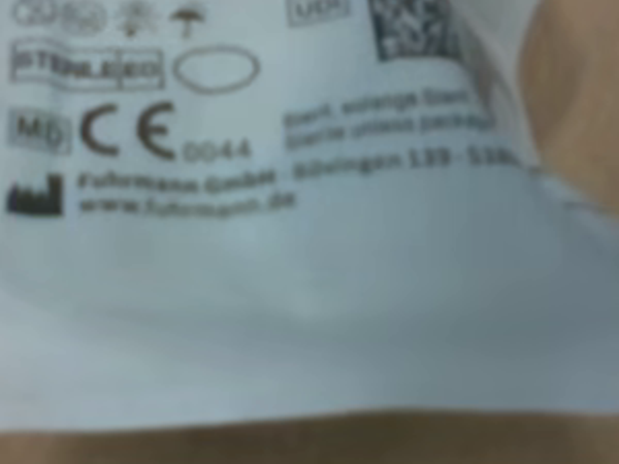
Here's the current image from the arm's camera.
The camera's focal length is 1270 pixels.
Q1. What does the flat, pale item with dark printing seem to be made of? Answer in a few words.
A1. Paper or thin plastic

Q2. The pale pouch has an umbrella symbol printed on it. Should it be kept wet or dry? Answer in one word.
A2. Dry

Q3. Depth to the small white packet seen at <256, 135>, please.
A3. 10.2 centimeters

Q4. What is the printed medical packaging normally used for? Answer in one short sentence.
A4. It keeps a medical product sterile until it is needed.

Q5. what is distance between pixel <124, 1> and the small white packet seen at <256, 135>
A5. 1.7 centimeters

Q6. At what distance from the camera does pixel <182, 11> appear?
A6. 10.7 centimeters

